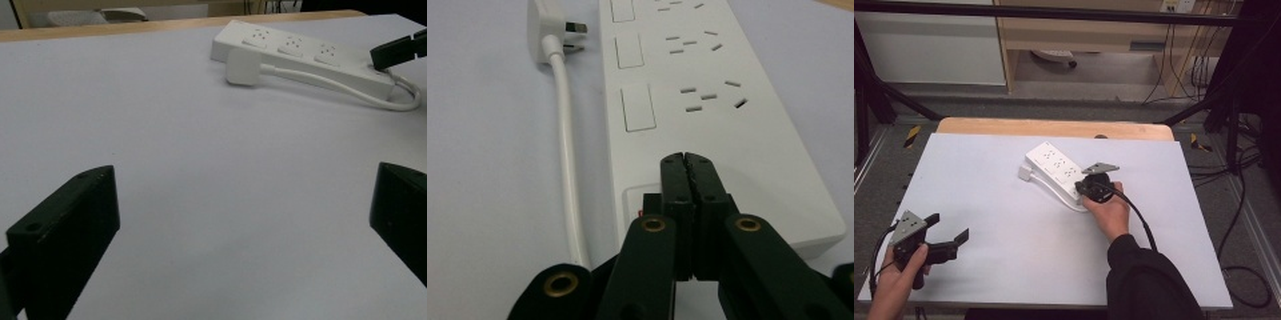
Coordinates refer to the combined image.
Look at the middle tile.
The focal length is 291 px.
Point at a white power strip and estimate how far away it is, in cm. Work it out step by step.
Pixel: (710, 100)
Opposite edges: (607, 136), (792, 123)
Size in pixels = sqrt((792 - 607)^2 + (136 - 123)^2) = 185 px
True size: about 8.5 cm
Distance from the camera = focal length * true size / size in pixels = 291 * 8.5 / 185 = 13.4 cm
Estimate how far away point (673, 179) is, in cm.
8.6
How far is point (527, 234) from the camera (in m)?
0.13
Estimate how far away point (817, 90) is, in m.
0.18
